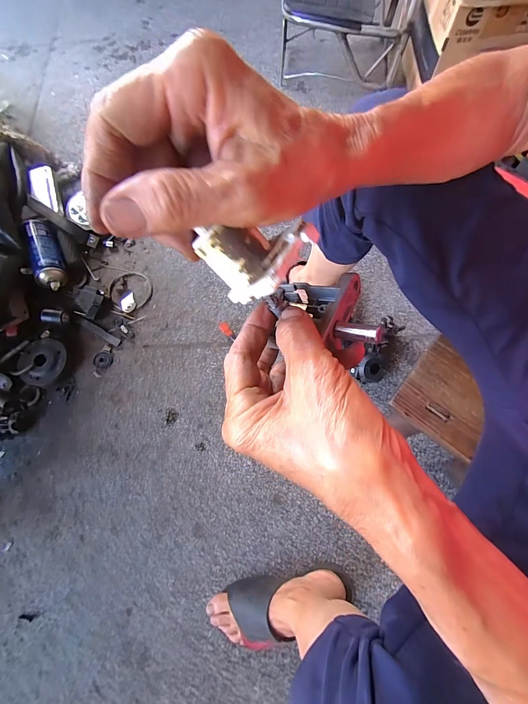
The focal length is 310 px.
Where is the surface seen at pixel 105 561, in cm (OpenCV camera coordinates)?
(-29.2, 38.4, 57.1)

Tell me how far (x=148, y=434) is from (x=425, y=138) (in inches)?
24.78

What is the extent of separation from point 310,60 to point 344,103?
0.230 m

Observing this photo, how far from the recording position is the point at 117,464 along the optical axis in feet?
2.038

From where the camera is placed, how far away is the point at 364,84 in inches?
35.20

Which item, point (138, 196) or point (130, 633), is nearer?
point (138, 196)

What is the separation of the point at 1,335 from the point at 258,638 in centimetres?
80.3

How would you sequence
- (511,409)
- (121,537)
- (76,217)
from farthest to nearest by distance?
(76,217) > (121,537) > (511,409)

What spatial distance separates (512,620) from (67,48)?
5.569 ft

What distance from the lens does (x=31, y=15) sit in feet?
3.772

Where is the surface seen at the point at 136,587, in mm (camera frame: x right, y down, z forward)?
(-227, 420, 554)

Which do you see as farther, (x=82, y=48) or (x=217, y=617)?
(x=82, y=48)

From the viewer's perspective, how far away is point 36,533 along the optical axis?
1.957ft

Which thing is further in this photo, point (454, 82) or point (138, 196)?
point (454, 82)

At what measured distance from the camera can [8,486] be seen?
623 millimetres

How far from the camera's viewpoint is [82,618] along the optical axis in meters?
0.546

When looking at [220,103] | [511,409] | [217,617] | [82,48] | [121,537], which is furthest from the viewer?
[82,48]

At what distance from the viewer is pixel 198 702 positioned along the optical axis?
1.654 feet

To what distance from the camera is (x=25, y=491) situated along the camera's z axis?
24.35 inches

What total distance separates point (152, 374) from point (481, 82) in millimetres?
649

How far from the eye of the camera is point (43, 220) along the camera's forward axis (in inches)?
29.68

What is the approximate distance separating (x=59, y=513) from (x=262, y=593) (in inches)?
16.27

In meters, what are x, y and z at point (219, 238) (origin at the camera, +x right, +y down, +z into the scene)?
(-0.020, -0.052, 0.143)
